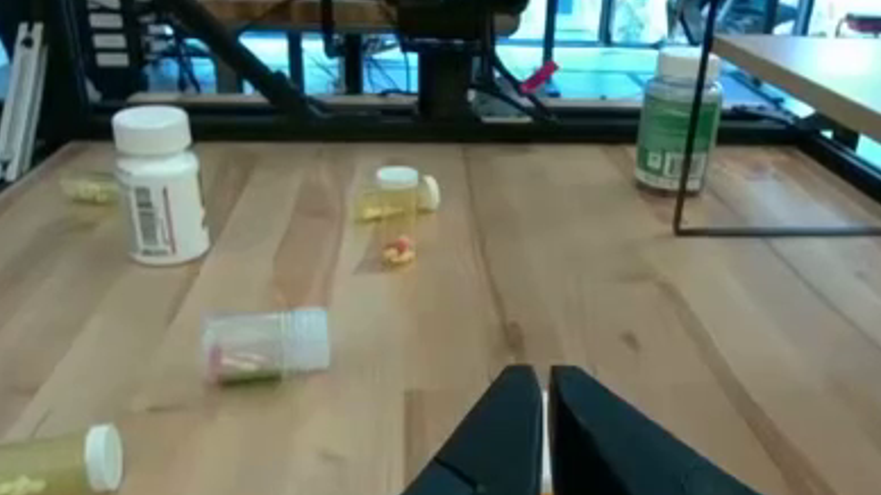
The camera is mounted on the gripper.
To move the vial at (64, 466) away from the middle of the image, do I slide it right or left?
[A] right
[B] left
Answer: [B] left
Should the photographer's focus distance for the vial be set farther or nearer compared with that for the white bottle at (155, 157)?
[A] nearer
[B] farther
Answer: [A] nearer
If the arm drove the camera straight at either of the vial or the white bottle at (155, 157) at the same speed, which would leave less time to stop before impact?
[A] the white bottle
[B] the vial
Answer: [B] the vial
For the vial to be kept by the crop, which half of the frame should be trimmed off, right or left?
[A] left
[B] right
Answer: [B] right
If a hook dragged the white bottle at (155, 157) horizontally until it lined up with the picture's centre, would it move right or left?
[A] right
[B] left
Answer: [A] right
